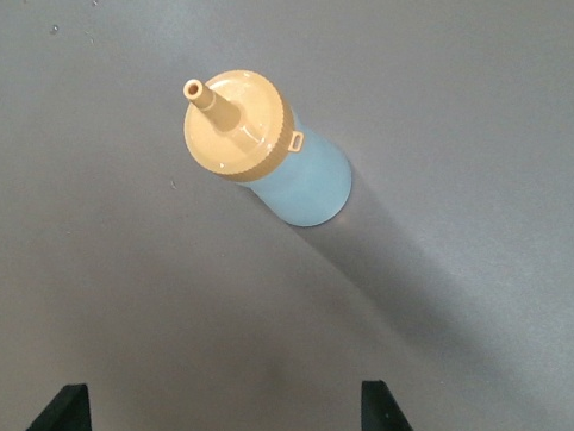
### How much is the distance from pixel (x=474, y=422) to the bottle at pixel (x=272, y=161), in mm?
It comes to 235 millimeters.

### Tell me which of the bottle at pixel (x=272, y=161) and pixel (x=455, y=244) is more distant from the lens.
Pixel (x=455, y=244) is deeper.

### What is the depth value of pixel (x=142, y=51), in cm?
43.5 centimeters from the camera.

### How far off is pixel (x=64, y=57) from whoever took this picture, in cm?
Maybe 46.3 centimeters.

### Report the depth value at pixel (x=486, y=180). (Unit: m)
0.336 meters from the camera.

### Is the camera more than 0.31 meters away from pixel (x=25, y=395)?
Yes

